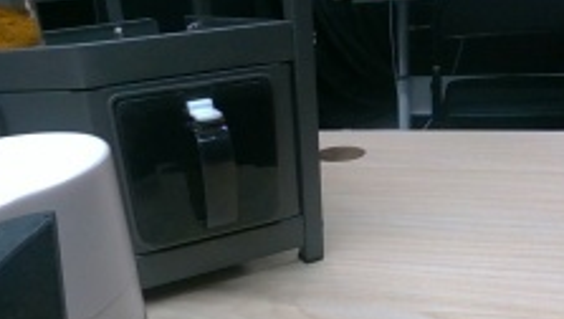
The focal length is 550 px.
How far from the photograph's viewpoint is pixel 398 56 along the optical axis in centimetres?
215.6

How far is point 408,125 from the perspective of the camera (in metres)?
2.19

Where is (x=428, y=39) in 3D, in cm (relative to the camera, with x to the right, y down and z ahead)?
(56.3, -45.9, 215.2)

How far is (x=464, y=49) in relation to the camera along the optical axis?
217.1 cm

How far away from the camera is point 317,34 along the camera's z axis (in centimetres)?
244.0

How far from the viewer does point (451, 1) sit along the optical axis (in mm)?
1479

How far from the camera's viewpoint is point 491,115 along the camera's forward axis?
1.52 metres

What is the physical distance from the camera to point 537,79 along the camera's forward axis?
5.990 feet

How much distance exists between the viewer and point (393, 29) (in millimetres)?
2347

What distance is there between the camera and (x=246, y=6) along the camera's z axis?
2.42 meters

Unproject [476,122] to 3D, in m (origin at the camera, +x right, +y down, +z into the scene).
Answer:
(0.537, -0.100, 1.532)
